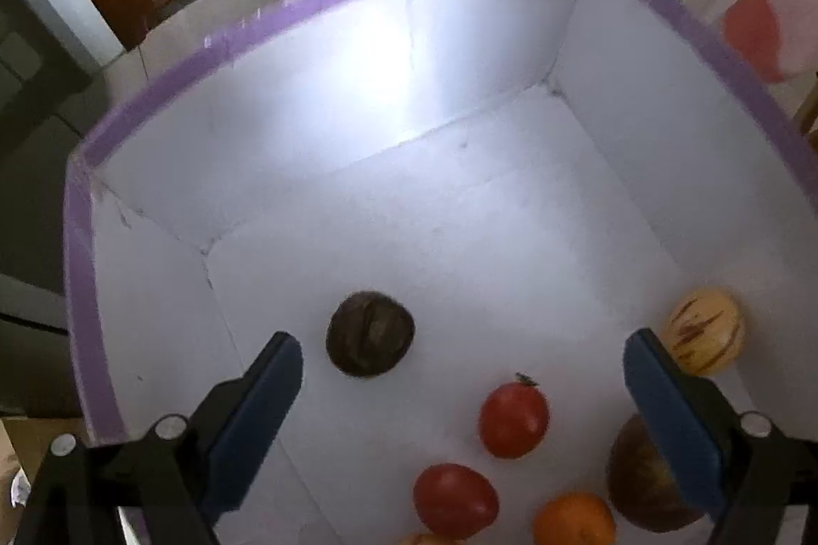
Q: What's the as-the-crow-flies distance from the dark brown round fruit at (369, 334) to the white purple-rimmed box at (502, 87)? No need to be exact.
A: 6 inches
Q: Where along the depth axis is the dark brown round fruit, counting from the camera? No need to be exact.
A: 7 inches
